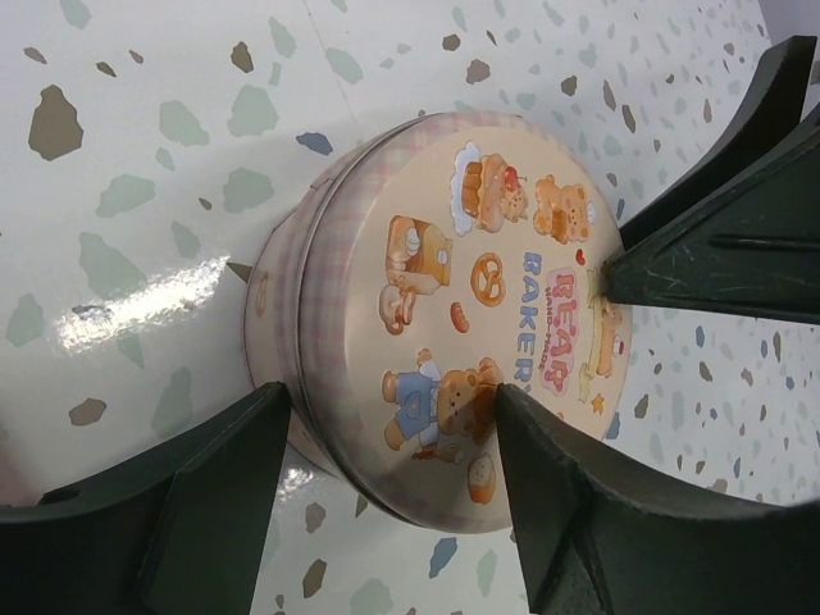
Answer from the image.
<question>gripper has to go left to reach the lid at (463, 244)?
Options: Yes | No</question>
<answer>No</answer>
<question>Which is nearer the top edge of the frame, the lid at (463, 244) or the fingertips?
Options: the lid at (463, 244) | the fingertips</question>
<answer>the lid at (463, 244)</answer>
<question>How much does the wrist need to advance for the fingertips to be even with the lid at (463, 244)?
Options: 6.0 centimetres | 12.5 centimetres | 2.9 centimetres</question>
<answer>2.9 centimetres</answer>
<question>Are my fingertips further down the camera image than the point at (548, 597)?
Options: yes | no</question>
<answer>no</answer>
